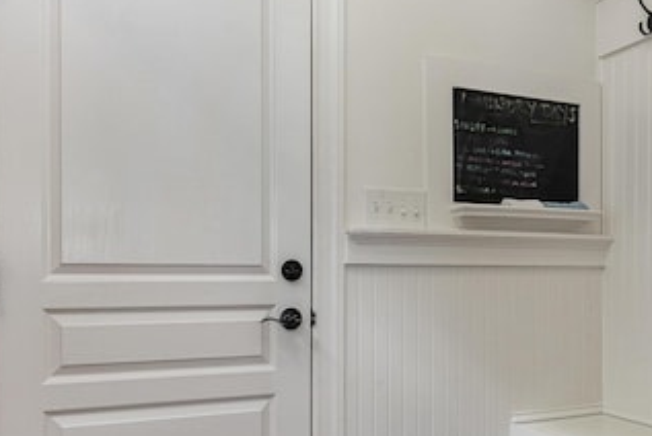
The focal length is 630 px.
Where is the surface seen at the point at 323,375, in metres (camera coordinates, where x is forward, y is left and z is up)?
(1.85, 0.00, -0.48)

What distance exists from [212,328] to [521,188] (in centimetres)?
113

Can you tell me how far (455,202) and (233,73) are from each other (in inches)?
31.2

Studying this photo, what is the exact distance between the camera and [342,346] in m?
1.87

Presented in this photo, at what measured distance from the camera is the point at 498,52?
7.09 feet

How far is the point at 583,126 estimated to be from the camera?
225 centimetres

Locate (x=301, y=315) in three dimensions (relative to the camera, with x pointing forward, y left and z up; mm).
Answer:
(1849, 70, -294)

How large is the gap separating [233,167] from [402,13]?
74 cm

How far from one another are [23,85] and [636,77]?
1902 mm

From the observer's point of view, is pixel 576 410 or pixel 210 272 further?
pixel 576 410

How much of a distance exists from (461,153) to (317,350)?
0.80 m

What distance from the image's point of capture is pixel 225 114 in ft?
6.02

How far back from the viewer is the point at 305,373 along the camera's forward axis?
1844mm

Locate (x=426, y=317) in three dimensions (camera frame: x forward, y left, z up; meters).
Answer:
(1.97, -0.33, -0.32)

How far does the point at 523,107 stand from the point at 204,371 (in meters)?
1.36

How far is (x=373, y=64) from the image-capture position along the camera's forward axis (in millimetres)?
1988

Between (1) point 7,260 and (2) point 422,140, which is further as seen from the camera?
(2) point 422,140

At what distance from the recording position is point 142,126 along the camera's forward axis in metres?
1.76

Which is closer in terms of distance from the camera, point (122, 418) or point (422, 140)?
point (122, 418)

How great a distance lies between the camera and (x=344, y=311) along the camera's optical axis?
1876 mm

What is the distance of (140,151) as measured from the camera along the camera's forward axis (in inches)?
69.0
